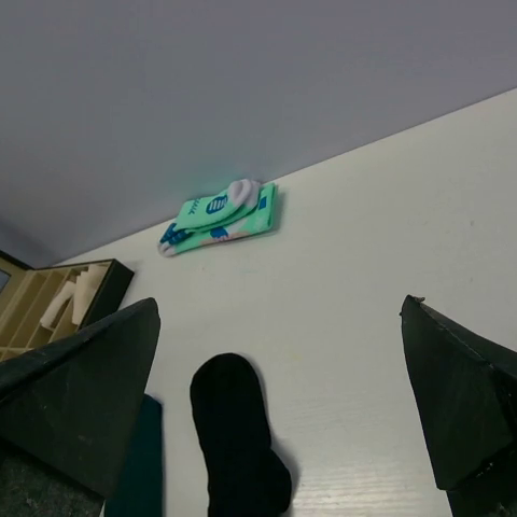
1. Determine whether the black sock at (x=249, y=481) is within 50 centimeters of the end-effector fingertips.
yes
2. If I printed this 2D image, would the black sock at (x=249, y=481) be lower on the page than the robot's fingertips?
yes
